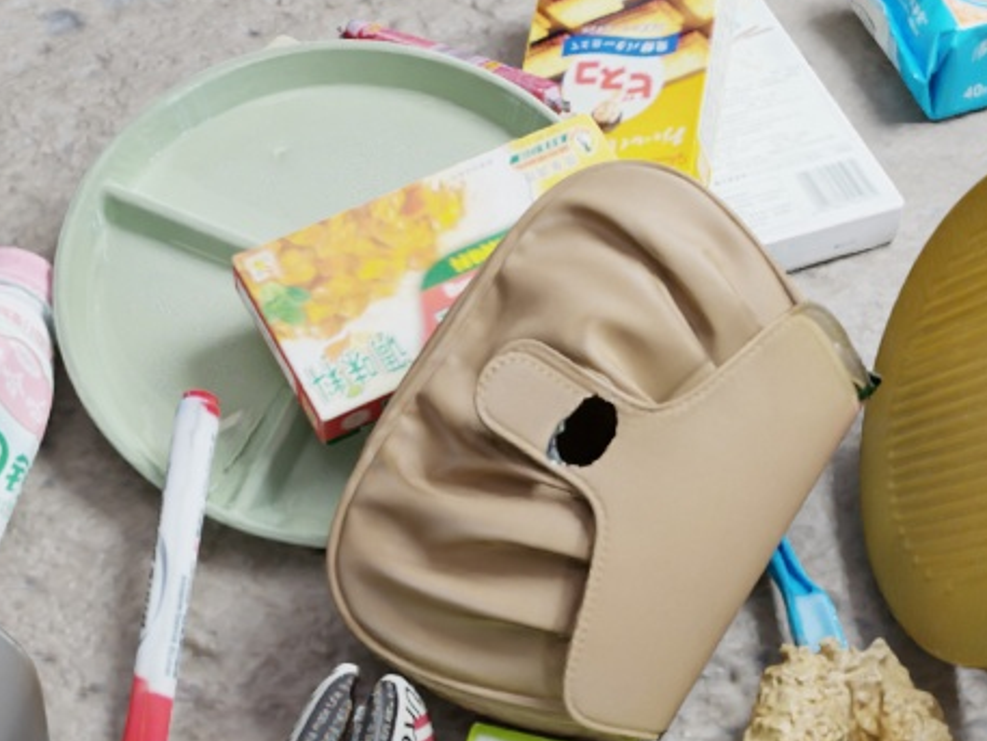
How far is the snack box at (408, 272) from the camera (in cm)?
77.1
